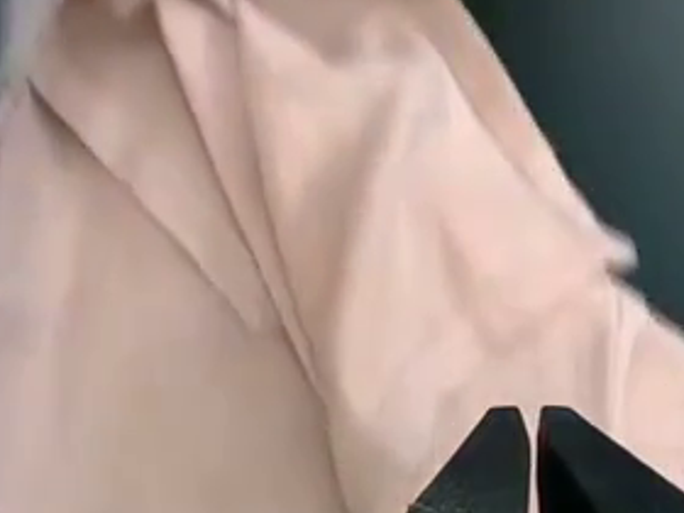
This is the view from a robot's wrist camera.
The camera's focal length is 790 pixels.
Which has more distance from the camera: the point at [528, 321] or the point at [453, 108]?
the point at [453, 108]
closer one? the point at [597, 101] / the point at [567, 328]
the point at [567, 328]
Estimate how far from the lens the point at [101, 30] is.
22.9 cm
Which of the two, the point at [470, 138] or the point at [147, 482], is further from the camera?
the point at [470, 138]
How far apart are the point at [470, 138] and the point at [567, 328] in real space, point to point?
7.2 cm
